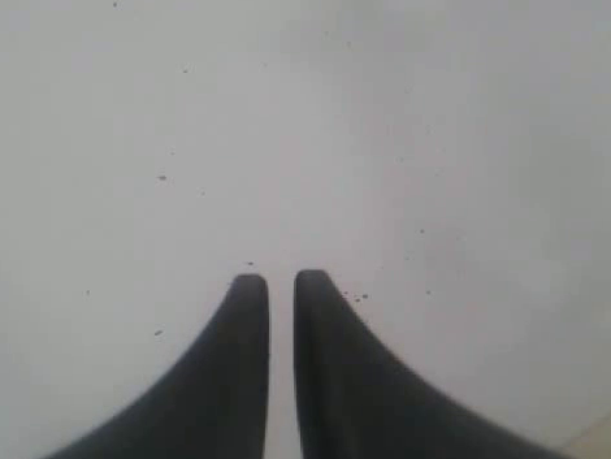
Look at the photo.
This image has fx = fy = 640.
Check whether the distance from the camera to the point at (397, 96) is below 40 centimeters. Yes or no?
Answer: No.
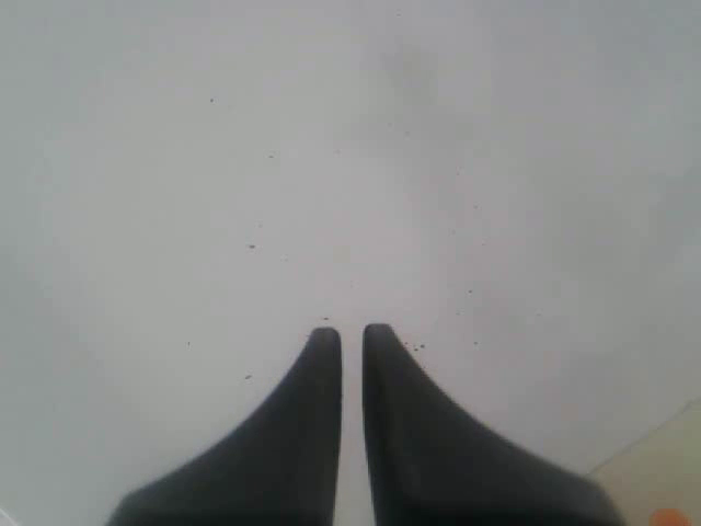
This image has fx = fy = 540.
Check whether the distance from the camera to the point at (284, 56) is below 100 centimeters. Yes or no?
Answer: Yes.
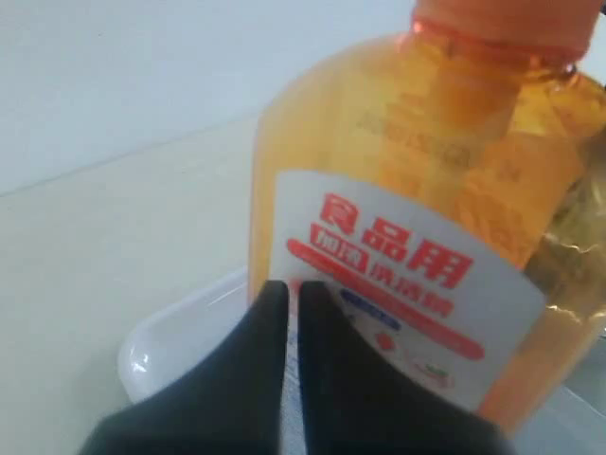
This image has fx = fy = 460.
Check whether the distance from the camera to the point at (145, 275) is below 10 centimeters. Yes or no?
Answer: No.
